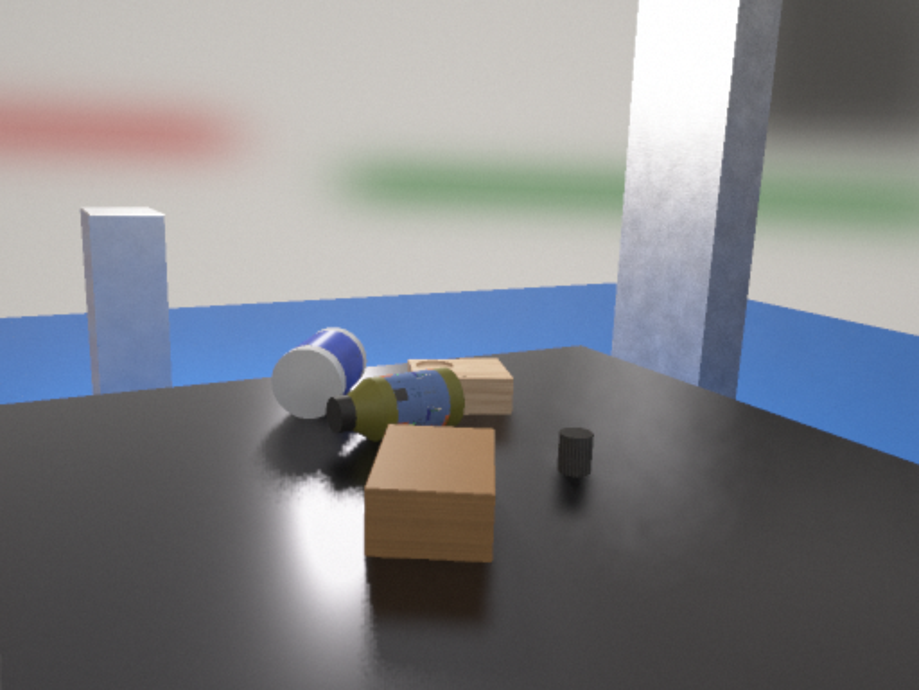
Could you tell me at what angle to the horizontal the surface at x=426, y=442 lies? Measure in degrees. 0
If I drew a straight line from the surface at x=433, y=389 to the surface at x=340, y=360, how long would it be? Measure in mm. 103
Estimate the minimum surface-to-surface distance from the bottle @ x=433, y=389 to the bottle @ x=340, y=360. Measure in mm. 29
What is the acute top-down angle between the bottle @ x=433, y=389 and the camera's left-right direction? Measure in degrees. 34
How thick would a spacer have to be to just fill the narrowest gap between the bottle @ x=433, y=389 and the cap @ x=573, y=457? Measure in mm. 100
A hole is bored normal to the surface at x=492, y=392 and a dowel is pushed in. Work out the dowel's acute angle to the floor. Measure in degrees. 0
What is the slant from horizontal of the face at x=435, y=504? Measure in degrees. 90
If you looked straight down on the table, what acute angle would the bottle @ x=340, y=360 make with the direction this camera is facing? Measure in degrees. 7
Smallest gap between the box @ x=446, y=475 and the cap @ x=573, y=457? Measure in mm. 62
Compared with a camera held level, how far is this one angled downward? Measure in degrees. 13
